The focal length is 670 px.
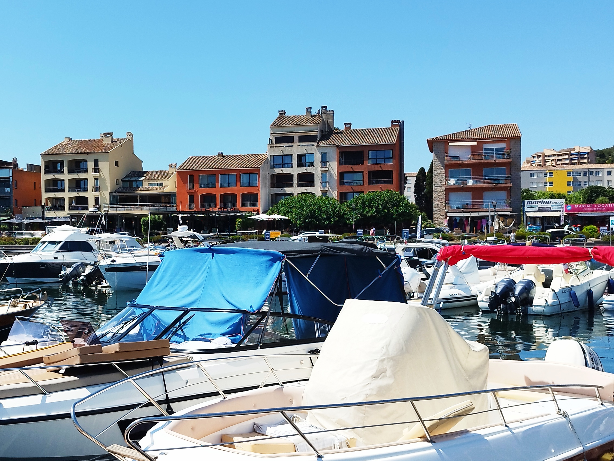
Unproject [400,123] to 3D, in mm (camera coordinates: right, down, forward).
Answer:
(10043, -11707, 76644)

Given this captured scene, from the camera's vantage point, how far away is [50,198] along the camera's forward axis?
76527 millimetres

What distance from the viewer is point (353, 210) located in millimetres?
64645

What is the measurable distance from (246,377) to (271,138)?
225 ft

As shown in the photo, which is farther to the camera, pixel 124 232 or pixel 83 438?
pixel 124 232

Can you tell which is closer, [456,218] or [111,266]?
[111,266]

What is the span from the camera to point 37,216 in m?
74.6

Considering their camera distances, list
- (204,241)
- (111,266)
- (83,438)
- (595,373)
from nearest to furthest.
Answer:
(83,438) → (595,373) → (111,266) → (204,241)

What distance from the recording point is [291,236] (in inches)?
2513

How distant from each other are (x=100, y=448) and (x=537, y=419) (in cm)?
481

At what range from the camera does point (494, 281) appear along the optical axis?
97.4ft

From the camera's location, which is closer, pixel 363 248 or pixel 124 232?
pixel 363 248

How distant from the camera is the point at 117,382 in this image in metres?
6.83

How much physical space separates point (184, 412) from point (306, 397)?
1.20 m

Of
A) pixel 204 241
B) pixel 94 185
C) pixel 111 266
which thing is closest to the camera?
pixel 111 266

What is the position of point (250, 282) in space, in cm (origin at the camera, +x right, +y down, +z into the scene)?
(-84, 76, 990)

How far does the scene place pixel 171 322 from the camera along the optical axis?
9.51 metres

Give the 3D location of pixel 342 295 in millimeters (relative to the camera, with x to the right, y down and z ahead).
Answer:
(547, 1056, 11042)

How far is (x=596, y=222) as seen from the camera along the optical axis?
80.2 meters

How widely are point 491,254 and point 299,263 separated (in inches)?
111

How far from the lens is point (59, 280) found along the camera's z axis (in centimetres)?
3586

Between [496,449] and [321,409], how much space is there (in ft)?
5.34

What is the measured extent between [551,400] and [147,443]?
4.44 metres
